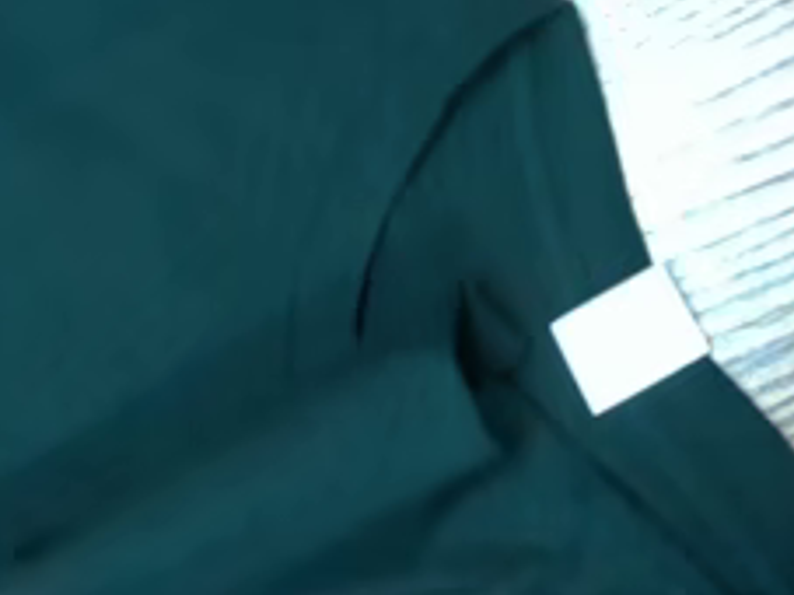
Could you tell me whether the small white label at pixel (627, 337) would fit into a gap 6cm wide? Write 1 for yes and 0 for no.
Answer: 1
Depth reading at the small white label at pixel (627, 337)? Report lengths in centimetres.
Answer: around 30.3cm
